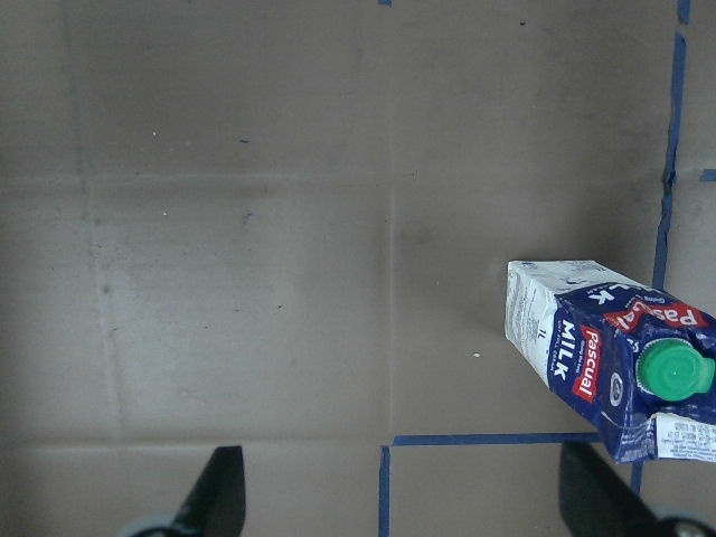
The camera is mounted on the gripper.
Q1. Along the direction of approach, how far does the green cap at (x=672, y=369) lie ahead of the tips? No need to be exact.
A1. The green cap at (x=672, y=369) lies ahead of the gripper tips, along the gripper axis, by 10 centimetres.

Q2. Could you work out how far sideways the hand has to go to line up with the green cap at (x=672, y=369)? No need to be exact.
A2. The lateral shift required before the jaws line up with the green cap at (x=672, y=369) is 15 centimetres right.

